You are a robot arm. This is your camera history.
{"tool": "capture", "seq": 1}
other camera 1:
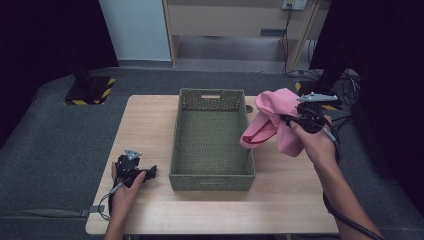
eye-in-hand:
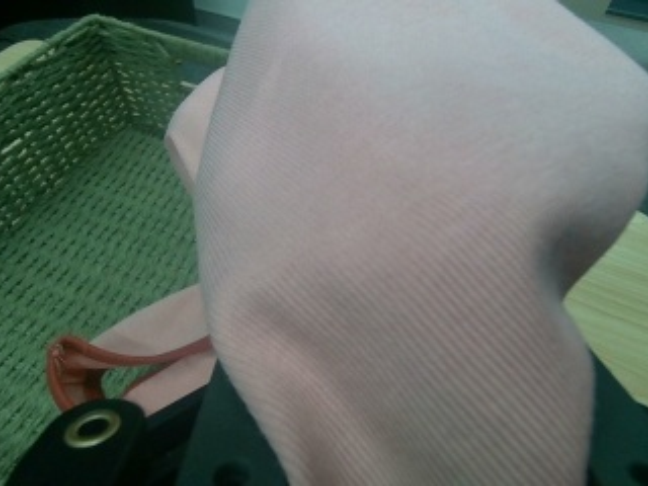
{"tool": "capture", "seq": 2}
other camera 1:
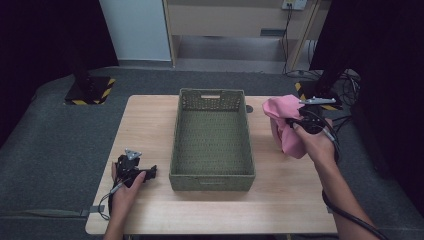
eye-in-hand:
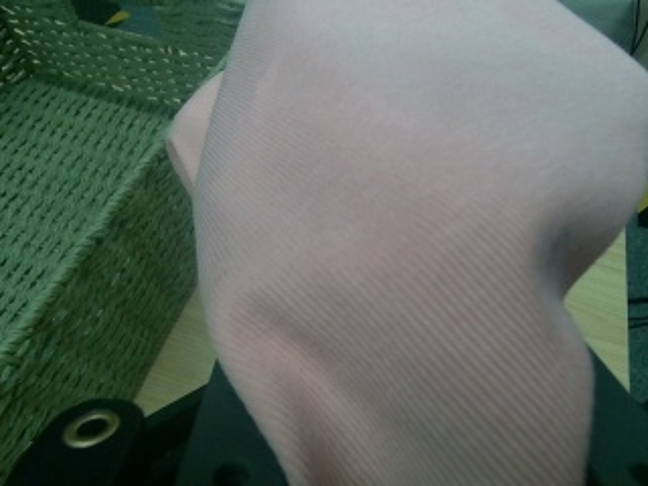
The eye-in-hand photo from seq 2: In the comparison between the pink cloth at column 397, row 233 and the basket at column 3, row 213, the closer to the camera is the pink cloth.
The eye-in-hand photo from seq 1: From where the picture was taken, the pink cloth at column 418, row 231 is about 0.06 metres away.
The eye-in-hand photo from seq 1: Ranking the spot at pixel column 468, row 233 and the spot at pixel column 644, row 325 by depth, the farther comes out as the spot at pixel column 644, row 325.
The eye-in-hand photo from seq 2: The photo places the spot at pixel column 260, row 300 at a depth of 0.07 metres.
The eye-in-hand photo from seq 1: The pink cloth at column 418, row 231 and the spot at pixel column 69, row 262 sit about 0.39 metres from each other.
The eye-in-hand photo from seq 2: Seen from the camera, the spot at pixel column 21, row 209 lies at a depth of 0.34 metres.
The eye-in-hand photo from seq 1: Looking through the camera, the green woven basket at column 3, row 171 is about 0.37 metres away.
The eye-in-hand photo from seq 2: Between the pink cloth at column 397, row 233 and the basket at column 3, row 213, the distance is 0.38 metres.
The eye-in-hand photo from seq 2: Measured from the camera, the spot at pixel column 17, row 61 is 0.41 metres away.
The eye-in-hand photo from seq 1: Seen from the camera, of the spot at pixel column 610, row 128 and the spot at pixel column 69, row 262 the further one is the spot at pixel column 69, row 262.
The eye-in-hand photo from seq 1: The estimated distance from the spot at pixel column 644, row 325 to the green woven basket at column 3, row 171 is 0.54 metres.
